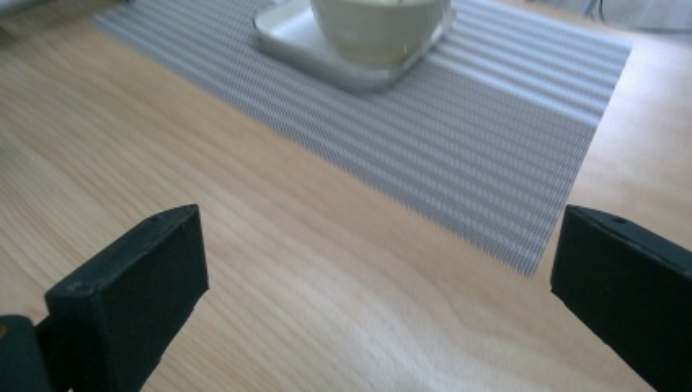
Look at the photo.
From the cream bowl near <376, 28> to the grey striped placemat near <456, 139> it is 9.7 cm.
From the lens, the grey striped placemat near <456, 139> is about 25.1 cm away.
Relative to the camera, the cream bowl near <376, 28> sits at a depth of 25.0 cm.
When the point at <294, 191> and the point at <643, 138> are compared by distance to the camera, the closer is the point at <294, 191>.
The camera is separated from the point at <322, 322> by 17.2 cm.
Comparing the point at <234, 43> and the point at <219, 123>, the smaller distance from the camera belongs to the point at <219, 123>.
